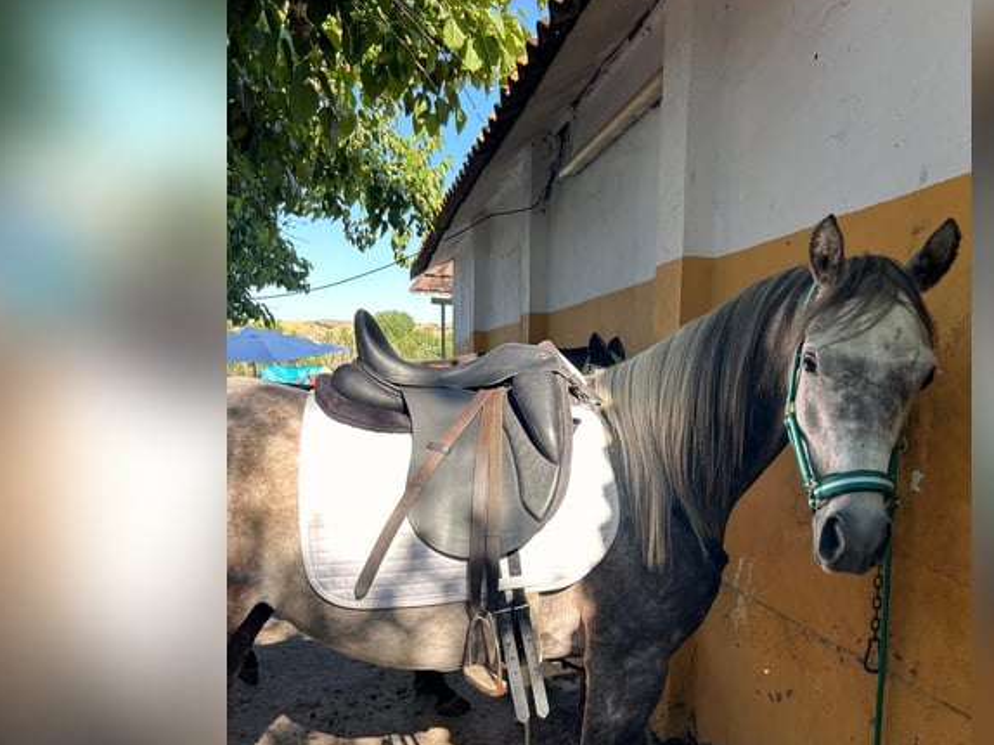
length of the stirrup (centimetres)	16
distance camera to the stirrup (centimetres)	146
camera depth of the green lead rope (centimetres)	161
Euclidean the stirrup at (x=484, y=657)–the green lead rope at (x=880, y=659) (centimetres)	76
